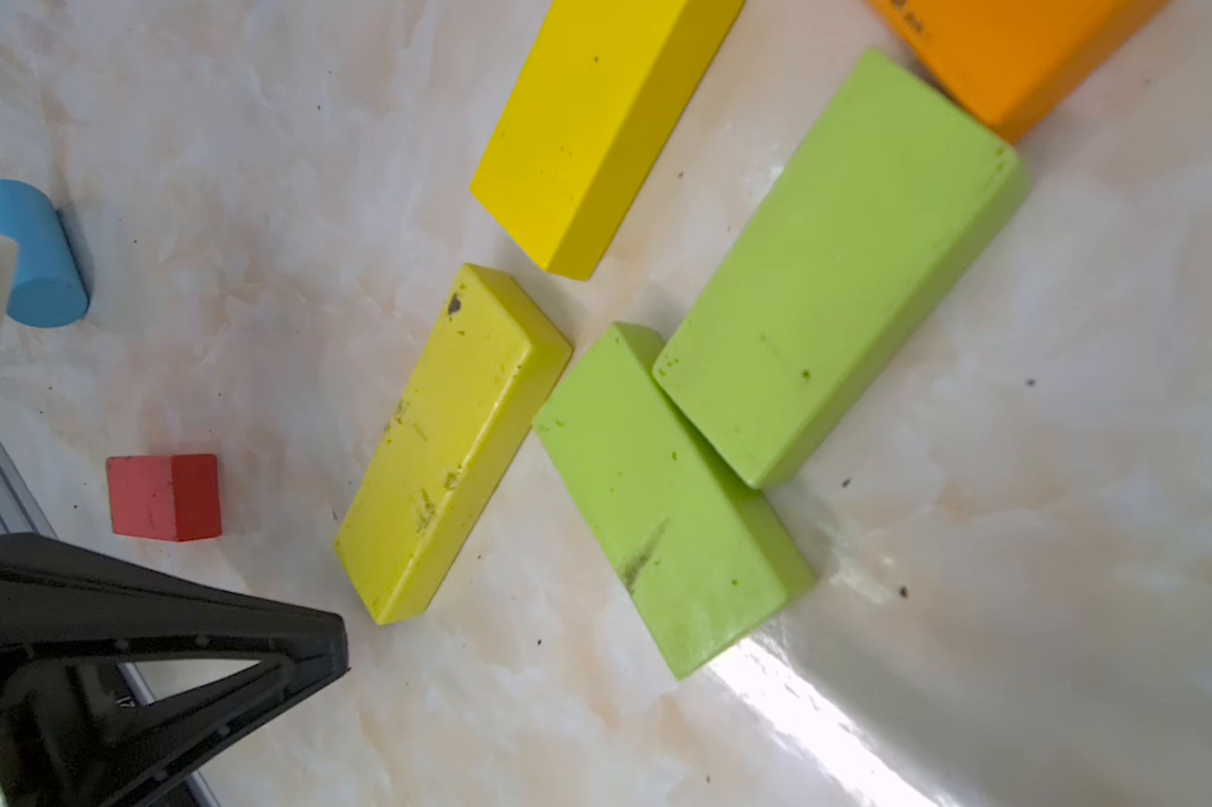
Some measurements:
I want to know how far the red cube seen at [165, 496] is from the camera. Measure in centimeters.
24.1 centimeters.
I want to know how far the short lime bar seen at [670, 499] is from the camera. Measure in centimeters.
12.4 centimeters.
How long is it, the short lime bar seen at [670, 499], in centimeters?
6.0 centimeters.
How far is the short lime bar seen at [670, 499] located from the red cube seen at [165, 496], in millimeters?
220 millimeters.
